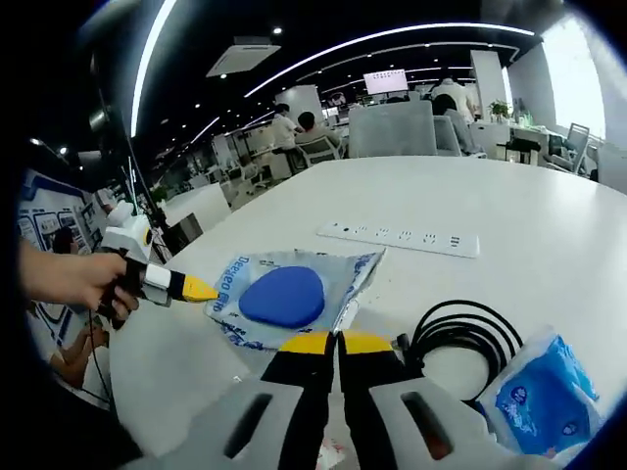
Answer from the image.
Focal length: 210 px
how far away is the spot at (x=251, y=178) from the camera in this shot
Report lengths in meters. About 4.481 m
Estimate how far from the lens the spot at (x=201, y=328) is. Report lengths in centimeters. About 26.6 cm
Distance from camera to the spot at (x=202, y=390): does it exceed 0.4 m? No
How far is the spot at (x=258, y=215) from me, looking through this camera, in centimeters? About 61.3 cm
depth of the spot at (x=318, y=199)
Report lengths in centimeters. About 59.3 cm
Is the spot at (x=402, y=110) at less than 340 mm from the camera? No
